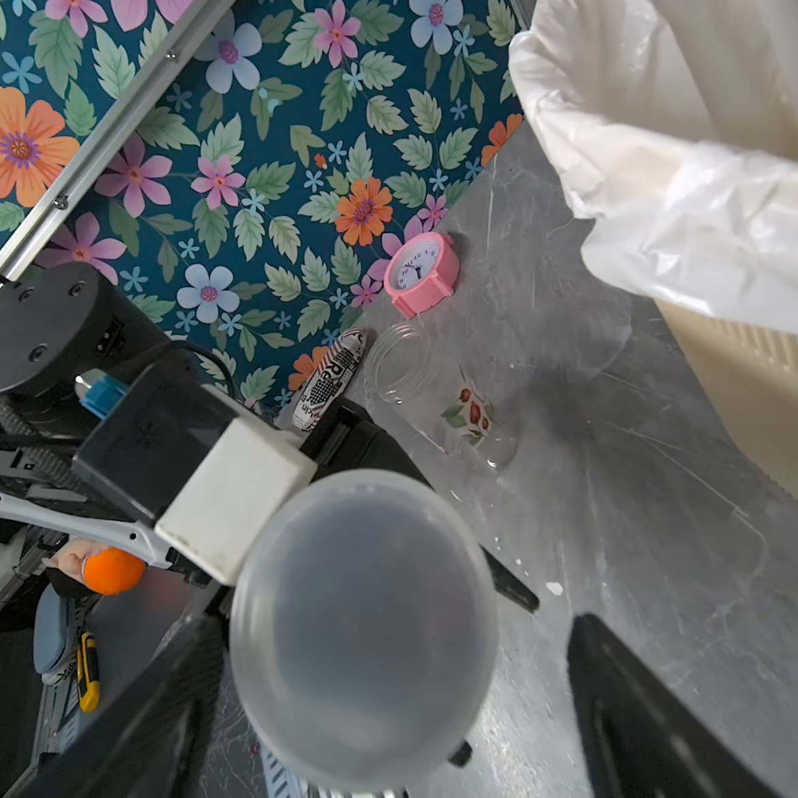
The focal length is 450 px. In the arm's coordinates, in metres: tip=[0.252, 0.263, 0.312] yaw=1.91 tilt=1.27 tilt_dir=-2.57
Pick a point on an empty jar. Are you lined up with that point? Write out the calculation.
Empty jar: pixel (440, 399)
Where the gripper would land if lowered vertically: (683, 760)
Gap right in the picture: about -0.070 m
Gap up in the picture: about 0.212 m
Picture right, in the arm's axes = (cos(yaw), sin(yaw)) = (cos(1.91), sin(1.91)) = (-0.333, 0.943)
Picture up, in the arm's axes = (-sin(yaw), cos(yaw)) = (-0.943, -0.333)
Move = gap right * picture right + gap up * picture up = -0.070 * (-0.333, 0.943) + 0.212 * (-0.943, -0.333) = (-0.177, -0.137) m
New position = tip + move = (0.252, 0.263) + (-0.177, -0.137) = (0.075, 0.126) m
Length of the move = sqrt((-0.177)^2 + (-0.137)^2) = 0.224 m
Lined up (within 0.02 m)? 0.224 >= 0.02, so no
